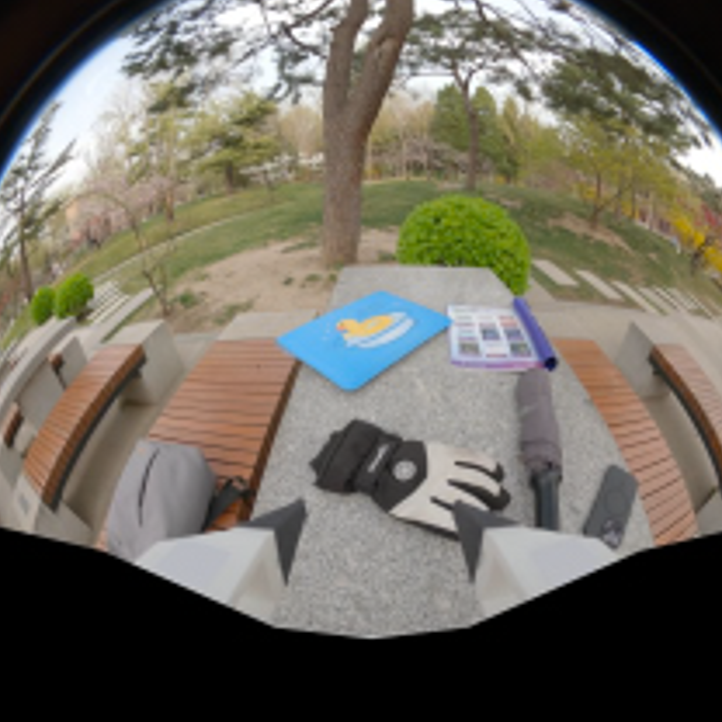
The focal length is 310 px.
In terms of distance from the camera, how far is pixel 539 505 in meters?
0.297

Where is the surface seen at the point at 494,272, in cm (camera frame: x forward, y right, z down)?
(175.4, 85.0, -57.2)

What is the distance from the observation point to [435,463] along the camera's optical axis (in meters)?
0.363

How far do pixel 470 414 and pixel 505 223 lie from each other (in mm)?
1769

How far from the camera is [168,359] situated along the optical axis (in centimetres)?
177.8

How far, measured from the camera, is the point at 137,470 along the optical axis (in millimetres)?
617

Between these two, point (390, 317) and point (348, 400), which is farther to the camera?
point (390, 317)

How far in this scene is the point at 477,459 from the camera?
14.11 inches

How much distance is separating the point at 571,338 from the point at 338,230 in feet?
7.465

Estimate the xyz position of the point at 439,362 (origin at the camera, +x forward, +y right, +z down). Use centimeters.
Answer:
(59.9, 15.7, 0.3)

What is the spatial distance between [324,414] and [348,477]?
15.8 cm

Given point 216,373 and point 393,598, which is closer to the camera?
point 393,598

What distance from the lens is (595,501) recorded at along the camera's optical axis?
29.5 cm

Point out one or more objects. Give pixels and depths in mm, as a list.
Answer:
- grey bag (157,494): 565 mm
- bush (463,237): 1731 mm
- grey stone table (418,411): 492 mm
- printed leaflet (491,338): 649 mm
- smartphone (612,505): 278 mm
- black-and-white glove (414,473): 356 mm

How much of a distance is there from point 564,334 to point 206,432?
5.524 feet

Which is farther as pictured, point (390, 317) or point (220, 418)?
point (220, 418)

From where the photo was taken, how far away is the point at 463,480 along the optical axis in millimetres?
335

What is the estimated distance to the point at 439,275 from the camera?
1.032 meters
